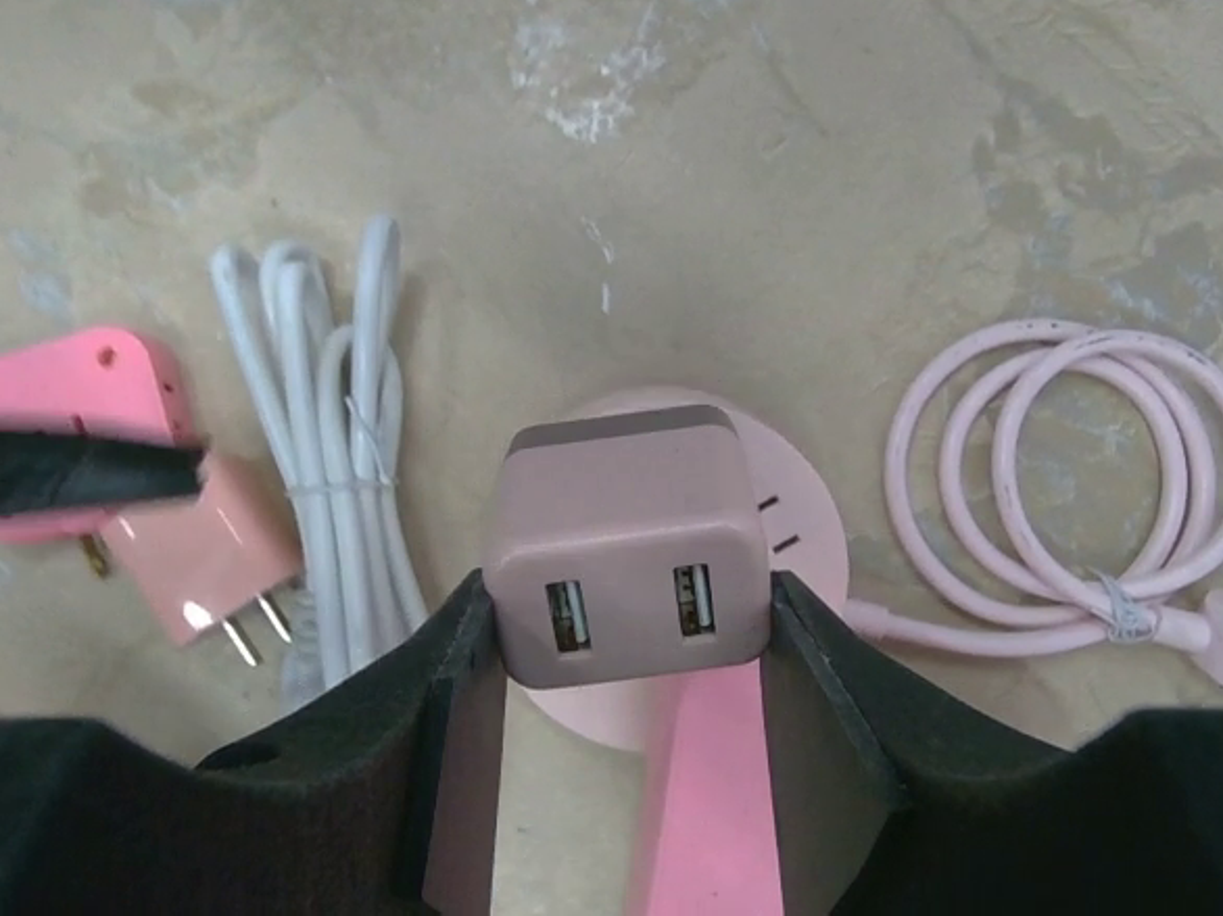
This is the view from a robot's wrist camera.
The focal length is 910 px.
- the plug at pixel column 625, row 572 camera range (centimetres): 13
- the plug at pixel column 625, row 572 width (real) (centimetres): 4
